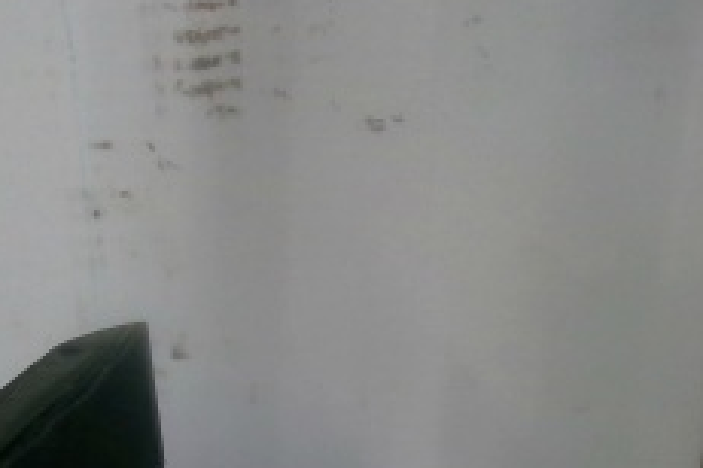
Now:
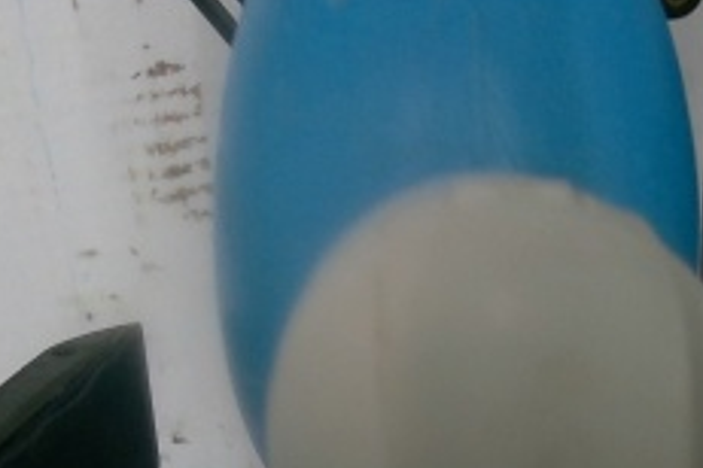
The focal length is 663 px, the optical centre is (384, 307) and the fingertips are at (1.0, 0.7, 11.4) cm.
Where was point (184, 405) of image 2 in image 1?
[187, 316]
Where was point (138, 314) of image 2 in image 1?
[149, 215]
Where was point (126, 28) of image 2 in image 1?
out of view
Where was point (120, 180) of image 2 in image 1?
[143, 68]
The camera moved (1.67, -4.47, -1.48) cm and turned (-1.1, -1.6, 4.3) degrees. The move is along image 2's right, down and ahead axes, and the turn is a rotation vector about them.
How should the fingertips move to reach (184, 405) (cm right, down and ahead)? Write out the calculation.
In image 1: (187, 316)
Lens distortion: small
Corrected for the turn = (187, 316) rotated by (1.1, 1.6, -4.3) degrees = (208, 317)
Disparity in y = 317 - 405 = -88 px
Pixels from centre = 317 - 307 = 10 px
Depth = (focal length * move down - pixels from centre * move ahead) / disparity = (663 * (-4.47) - 10 * (-1.48)) / (-88) = (-2963.61 - (-14.8)) / (-88) = -2948.81 / (-88) = 33.5 cm
Right of the camera = (x - centre x) * depth / focal length = (184 - 384) * 33.5 / 663 = -10.1 cm
Down from the camera = (y - centre y) * depth / focal length = (405 - 307) * 33.5 / 663 = 5.0 cm
Offset = (right, down, depth) - fingertips = (-10.1, 5.0, 33.5) - (1.0, 0.7, 11.4) = (-11.1, 4.3, 22.1) cm
Between the fingers? no
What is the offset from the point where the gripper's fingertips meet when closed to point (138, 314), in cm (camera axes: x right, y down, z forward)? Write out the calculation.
In image 1: (149, 215)
Lens distortion: small
Corrected for the turn = (149, 215) rotated by (1.1, 1.6, -4.3) degrees = (162, 220)
Disparity in y = 220 - 314 = -94 px
Pixels from centre = 220 - 307 = -87 px
Depth = (focal length * move down - pixels from centre * move ahead) / disparity = (663 * (-4.47) - (-87) * (-1.48)) / (-94) = (-2963.61 - 128.76) / (-94) = -3092.37 / (-94) = 32.9 cm
Right of the camera = (x - centre x) * depth / focal length = (138 - 384) * 32.9 / 663 = -12.2 cm
Down from the camera = (y - centre y) * depth / focal length = (314 - 307) * 32.9 / 663 = 0.3 cm
Offset = (right, down, depth) - fingertips = (-12.2, 0.3, 32.9) - (1.0, 0.7, 11.4) = (-13.2, -0.4, 21.5) cm
Between the fingers? no
